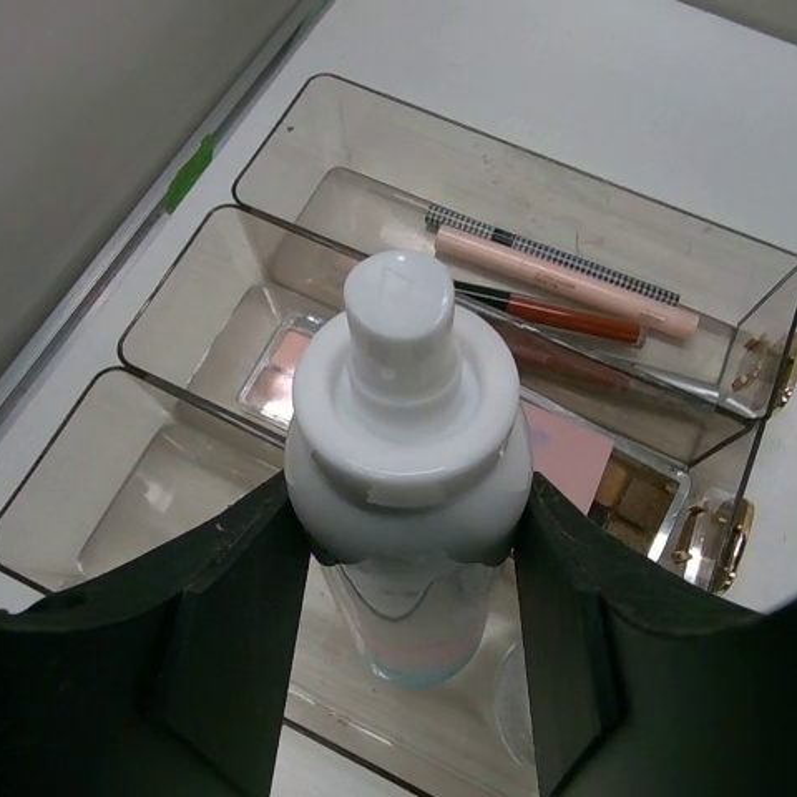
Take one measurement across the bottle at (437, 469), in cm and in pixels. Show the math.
True span ≈ 3.8 cm
Endpoints: (286, 469), (530, 469)
Apparent span = 530 - 286 = 244 px
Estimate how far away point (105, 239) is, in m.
0.370
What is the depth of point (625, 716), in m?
0.060
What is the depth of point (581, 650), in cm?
7.3
